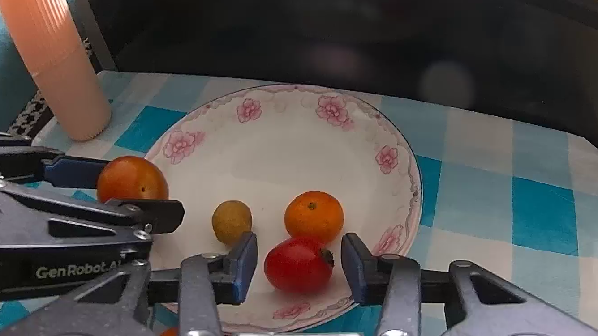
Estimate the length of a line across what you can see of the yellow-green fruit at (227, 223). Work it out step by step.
Physical size ≈ 2.6 cm
Edges: (214, 234), (248, 207)
Size in the image = sqrt((248 - 214)^2 + (234 - 207)^2) = 43 px
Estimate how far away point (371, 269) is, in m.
0.101
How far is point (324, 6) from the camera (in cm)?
22.3
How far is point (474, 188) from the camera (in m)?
0.210
